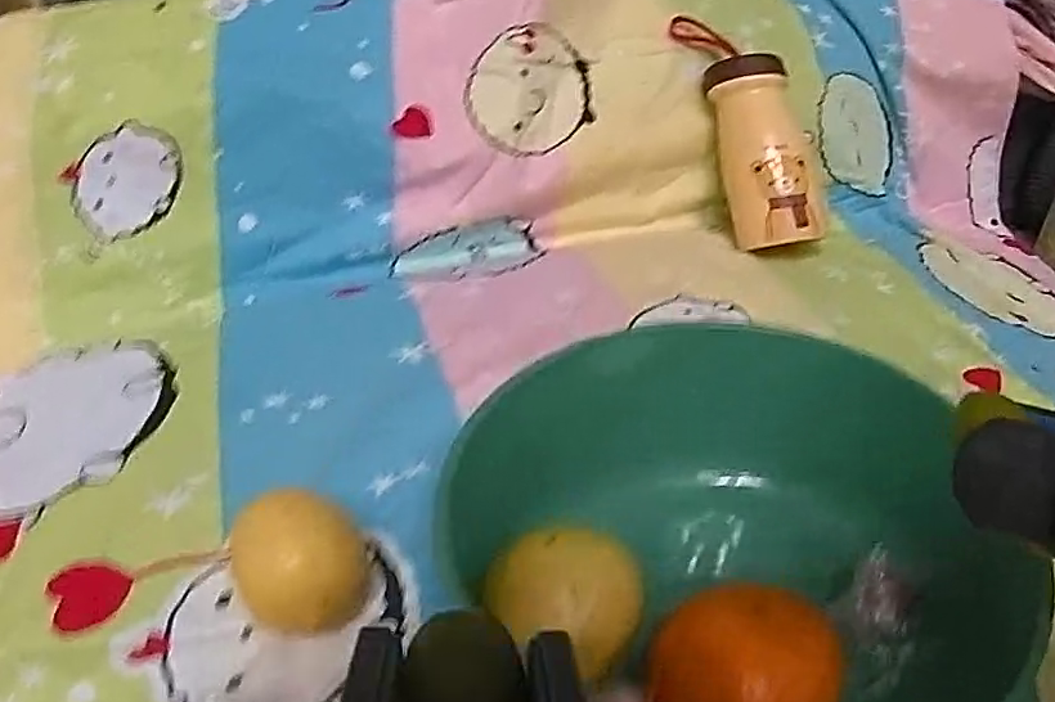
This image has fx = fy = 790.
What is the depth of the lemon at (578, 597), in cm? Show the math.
True size ≈ 5.1 cm
Edges: (504, 554), (634, 631)
Apparent size = √((634 − 504)² + (631 − 554)²) = 151 px
Depth = focal length × true size / apparent size = 790 × 5.1 / 151 = 26.7 cm
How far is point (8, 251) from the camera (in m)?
0.450
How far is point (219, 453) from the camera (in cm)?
37.6
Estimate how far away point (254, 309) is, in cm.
48.3
